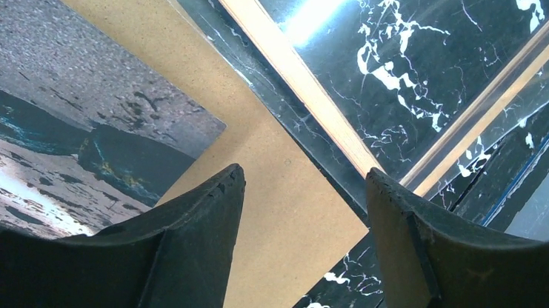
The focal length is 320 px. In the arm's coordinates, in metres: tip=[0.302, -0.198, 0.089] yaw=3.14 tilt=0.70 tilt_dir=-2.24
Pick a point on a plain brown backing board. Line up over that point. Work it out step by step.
Plain brown backing board: at (301, 228)
Spot straight below the gripper: (256, 128)
Gap right in the image ≈ 0.033 m
Gap up in the image ≈ -0.088 m
Image right, in the arm's axes = (cos(yaw), sin(yaw)) = (cos(3.14), sin(3.14)) = (-1.000, 0.002)
Image up, in the arm's axes = (-sin(yaw), cos(yaw)) = (-0.002, -1.000)
Move = gap right * image right + gap up * image up = 0.033 * (-1.000, 0.002) + (-0.088) * (-0.002, -1.000) = (-0.033, 0.088) m
Target = tip + move = (0.302, -0.198) + (-0.033, 0.088) = (0.269, -0.110) m
Length of the move = sqrt((-0.033)^2 + 0.088^2) = 0.094 m
Lined up before the move (within 0.02 m)? 0.094 >= 0.02, so no
